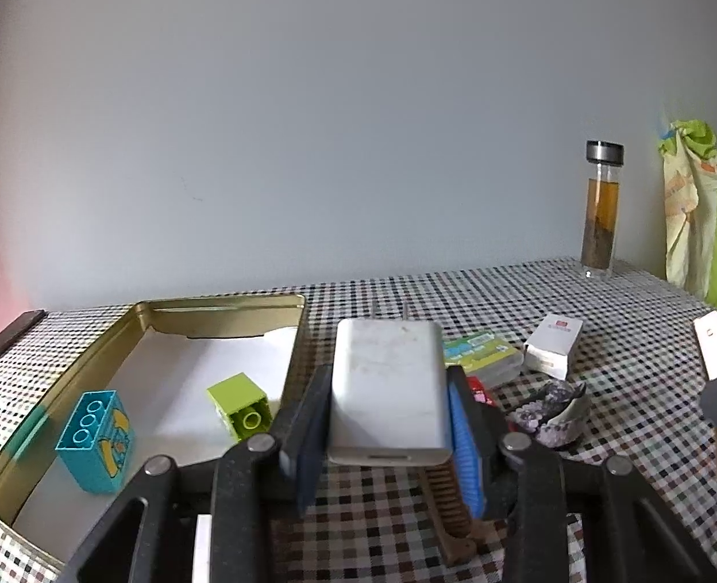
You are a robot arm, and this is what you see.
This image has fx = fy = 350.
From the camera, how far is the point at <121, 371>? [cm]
28.0 cm
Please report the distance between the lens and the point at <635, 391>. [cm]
22.0 cm
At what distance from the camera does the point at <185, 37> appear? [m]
0.370 m
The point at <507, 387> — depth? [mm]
260 mm
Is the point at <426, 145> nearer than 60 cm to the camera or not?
yes
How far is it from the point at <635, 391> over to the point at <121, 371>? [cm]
46.8 cm
